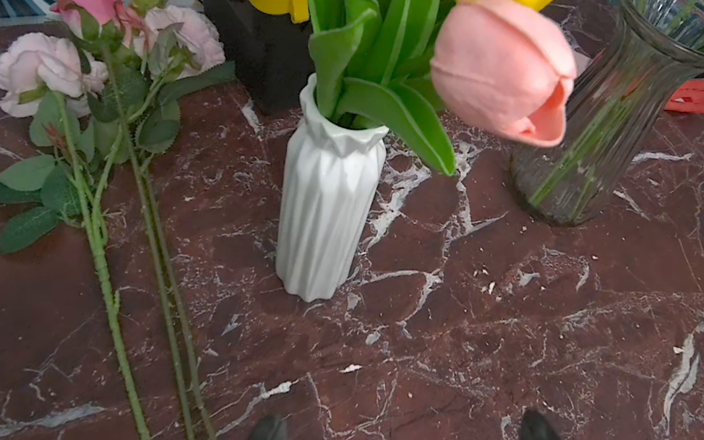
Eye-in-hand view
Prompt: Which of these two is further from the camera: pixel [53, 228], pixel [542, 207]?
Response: pixel [542, 207]

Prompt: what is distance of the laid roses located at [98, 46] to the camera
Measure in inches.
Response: 16.8

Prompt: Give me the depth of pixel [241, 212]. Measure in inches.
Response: 17.1

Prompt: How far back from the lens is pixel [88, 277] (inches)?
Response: 15.2

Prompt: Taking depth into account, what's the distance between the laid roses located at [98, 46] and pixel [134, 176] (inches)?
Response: 4.3

